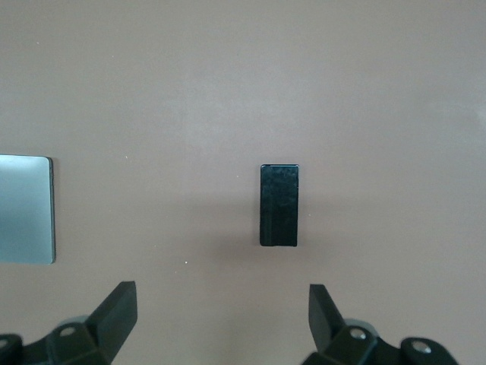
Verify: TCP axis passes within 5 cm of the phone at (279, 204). No.
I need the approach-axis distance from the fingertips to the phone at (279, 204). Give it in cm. About 38.4 cm, forward only.
